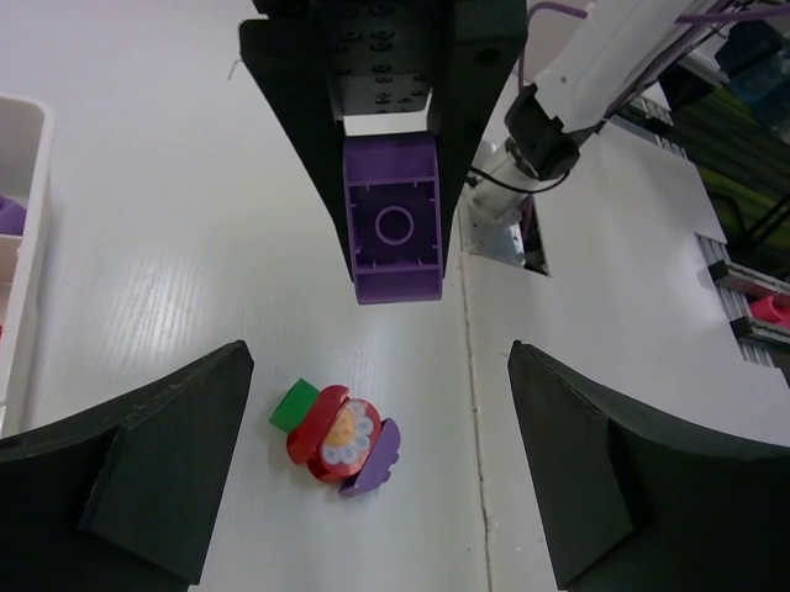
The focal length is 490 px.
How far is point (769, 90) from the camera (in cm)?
394.4
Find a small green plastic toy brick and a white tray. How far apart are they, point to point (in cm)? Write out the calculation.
Small green plastic toy brick: pixel (298, 401), depth ≈ 36.3 cm
White tray: pixel (26, 120), depth ≈ 31.4 cm
Difference in the image plane ≈ 25.7 cm
Depth difference = 36.3 - 31.4 = 4.9 cm
Distance = √(difference in the image plane² + depth difference²) = √(25.7² + 4.9²) = 26.2 cm
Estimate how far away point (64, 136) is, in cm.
40.4
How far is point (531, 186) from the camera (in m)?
0.556
